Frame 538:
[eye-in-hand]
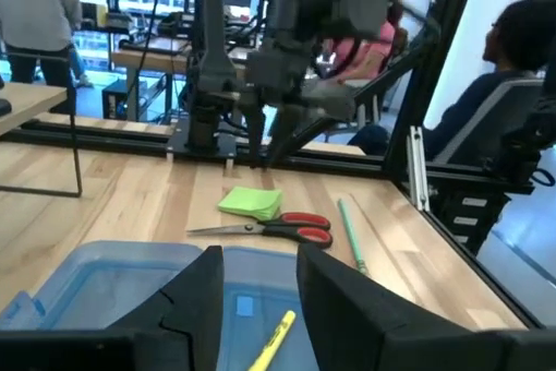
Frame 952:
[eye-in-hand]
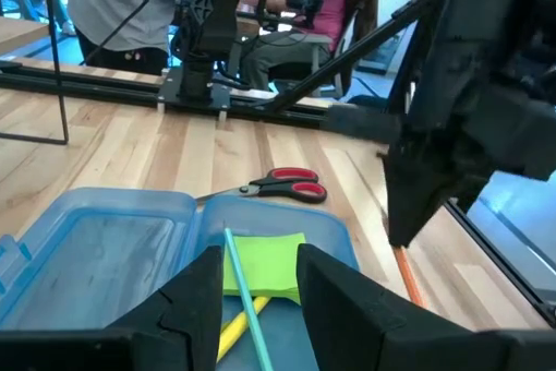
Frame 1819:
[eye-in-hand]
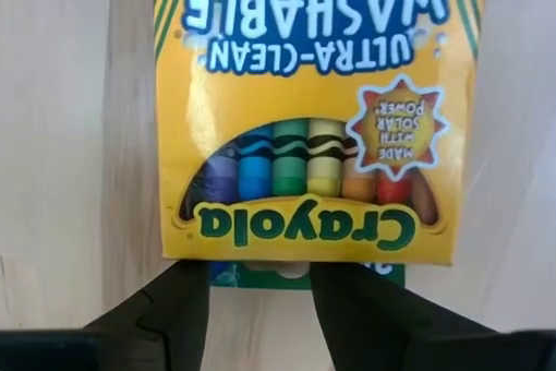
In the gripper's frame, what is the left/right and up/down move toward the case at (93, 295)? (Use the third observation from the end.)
137 mm to the left and 142 mm down, then it's aligned.

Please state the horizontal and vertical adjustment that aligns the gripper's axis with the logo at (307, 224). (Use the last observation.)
Go 9 mm to the right and 22 mm up.

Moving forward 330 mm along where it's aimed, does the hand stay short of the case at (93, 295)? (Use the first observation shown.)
no

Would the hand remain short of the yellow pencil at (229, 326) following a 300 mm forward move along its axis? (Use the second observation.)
no

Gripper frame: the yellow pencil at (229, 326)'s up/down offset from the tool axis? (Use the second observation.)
Moving 120 mm down aligns it.

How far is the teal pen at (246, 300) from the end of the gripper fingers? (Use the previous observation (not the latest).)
172 mm away.

